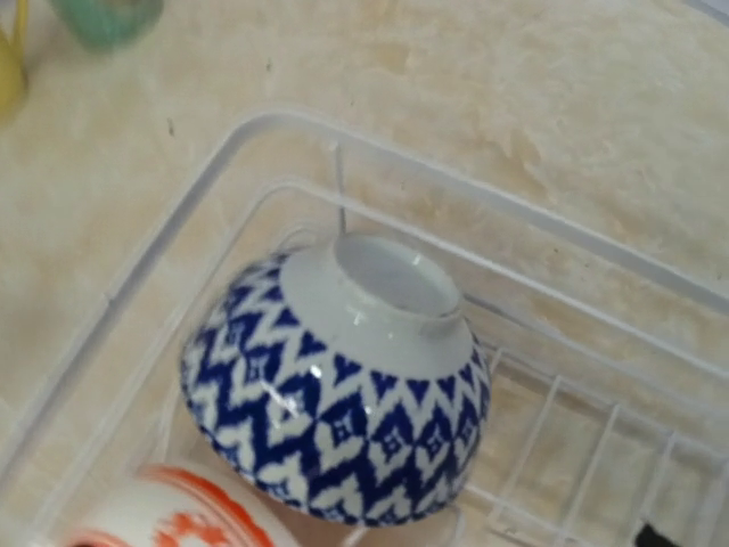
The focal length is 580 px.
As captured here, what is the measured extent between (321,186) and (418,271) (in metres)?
0.151

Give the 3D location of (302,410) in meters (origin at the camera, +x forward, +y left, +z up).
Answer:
(0.158, 0.016, -0.038)

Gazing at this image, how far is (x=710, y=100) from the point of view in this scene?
1.105ft

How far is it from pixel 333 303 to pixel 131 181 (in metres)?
0.227

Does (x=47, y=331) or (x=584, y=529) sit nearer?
(x=584, y=529)

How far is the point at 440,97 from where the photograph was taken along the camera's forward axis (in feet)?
1.152

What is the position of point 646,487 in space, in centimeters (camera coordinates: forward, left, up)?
(24.8, -13.6, -10.1)

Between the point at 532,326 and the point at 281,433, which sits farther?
the point at 532,326

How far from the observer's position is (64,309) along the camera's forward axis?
0.308m

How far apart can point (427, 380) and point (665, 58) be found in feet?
1.044

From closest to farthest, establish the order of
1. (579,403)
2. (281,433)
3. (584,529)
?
(281,433), (584,529), (579,403)

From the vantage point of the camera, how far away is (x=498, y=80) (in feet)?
1.161

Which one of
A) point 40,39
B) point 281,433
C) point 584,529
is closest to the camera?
point 281,433

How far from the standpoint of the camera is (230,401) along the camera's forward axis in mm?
166

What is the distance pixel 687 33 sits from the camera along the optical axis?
363 millimetres

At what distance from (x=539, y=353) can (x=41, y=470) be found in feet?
0.855

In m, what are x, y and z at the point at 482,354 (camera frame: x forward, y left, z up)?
(0.200, -0.043, -0.028)

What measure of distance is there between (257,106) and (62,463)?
0.239 m

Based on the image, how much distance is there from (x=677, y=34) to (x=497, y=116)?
16.1 centimetres

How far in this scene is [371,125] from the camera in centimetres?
34.5

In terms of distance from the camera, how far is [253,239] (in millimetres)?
318

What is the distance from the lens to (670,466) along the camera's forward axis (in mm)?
251

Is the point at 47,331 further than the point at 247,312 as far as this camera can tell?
Yes
